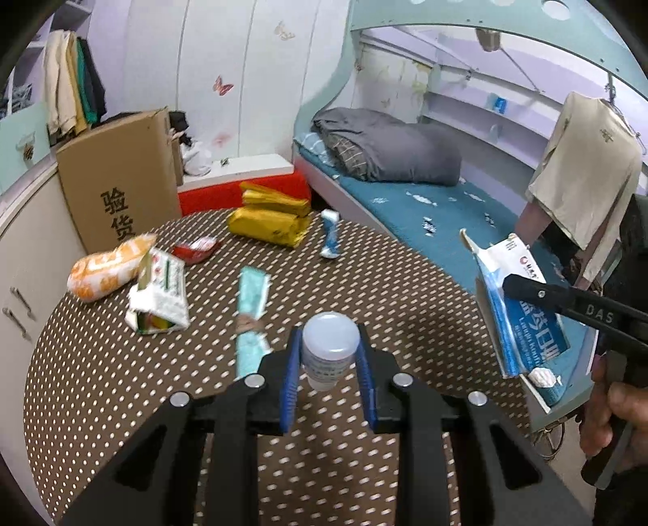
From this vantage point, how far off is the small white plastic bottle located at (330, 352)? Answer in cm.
10 cm, roughly.
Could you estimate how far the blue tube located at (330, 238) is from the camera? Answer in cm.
Around 31 cm.
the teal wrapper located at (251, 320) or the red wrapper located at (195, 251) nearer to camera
I'd say the teal wrapper.
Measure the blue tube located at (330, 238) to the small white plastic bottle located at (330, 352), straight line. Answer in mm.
Close to 220 mm.
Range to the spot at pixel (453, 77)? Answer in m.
Somewhere near 1.39 m.
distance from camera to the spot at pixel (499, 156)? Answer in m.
It's roughly 1.35 m from the lens.
